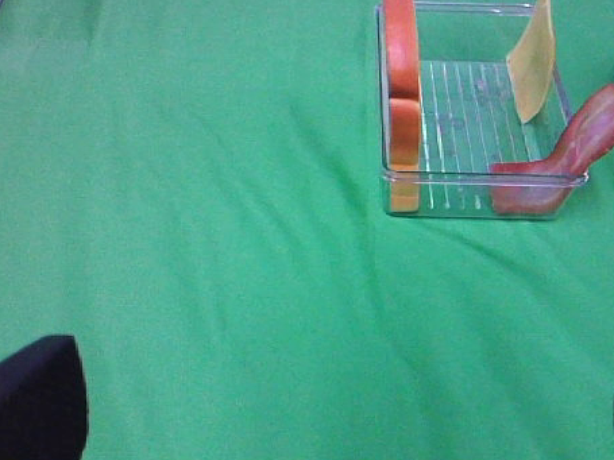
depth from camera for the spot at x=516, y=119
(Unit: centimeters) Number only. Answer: 51.3
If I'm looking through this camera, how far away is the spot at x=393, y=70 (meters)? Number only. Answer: 0.377
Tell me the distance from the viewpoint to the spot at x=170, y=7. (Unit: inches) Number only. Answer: 23.8
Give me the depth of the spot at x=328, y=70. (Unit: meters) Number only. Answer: 0.552
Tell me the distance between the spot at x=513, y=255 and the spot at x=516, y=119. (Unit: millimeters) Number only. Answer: 134
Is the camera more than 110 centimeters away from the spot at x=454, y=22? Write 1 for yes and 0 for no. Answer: 0
